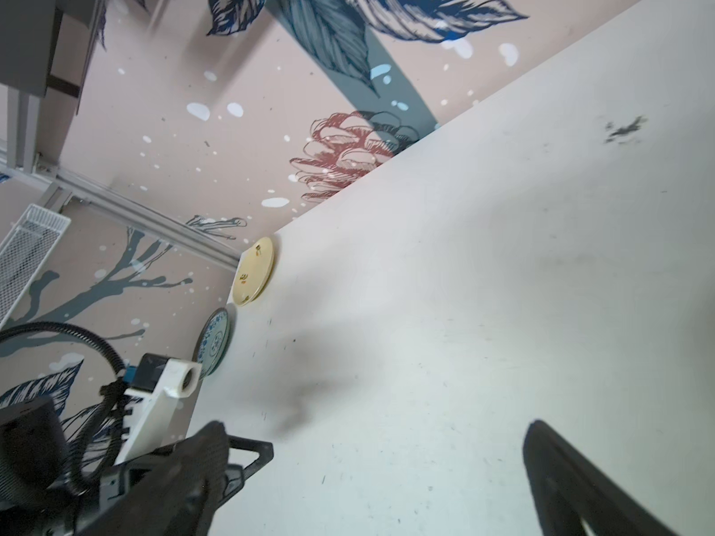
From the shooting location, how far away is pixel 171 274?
29.44 inches

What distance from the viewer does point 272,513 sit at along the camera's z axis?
37.5 cm

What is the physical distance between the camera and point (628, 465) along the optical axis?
0.173m

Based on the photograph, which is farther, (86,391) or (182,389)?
(86,391)

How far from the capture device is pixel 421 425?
279 millimetres

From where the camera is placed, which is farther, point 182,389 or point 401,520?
point 182,389

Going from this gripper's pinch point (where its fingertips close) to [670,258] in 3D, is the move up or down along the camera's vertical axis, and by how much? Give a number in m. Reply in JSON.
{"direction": "up", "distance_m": 0.055}

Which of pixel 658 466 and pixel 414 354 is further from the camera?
pixel 414 354

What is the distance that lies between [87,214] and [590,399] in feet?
2.893

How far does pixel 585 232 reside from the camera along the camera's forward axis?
237 mm

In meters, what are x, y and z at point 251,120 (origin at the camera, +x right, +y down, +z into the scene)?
(-0.167, -0.222, 0.490)

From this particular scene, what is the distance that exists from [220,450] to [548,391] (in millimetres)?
224

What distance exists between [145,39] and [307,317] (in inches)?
16.19

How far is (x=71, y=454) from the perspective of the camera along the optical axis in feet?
0.909

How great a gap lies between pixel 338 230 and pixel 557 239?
1.098ft

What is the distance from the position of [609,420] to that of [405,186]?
1.083 ft

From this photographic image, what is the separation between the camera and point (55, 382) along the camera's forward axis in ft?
1.902

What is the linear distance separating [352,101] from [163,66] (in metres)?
0.267

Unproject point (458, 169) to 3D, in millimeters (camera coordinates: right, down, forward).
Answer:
(127, -114, 365)

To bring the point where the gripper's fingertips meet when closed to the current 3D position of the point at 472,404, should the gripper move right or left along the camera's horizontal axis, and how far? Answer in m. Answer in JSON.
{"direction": "right", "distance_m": 0.094}

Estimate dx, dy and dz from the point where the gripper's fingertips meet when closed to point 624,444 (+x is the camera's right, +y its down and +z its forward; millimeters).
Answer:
(161, 54, 83)

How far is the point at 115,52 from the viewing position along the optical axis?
0.425 m

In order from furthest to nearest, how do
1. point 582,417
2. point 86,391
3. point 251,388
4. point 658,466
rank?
point 86,391 > point 251,388 > point 582,417 > point 658,466

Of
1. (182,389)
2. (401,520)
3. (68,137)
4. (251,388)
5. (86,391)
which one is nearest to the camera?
(401,520)

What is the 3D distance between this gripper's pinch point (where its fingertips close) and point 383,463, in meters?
0.237

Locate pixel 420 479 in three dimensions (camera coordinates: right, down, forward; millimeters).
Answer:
(56, 173, 262)

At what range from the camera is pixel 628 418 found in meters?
0.180
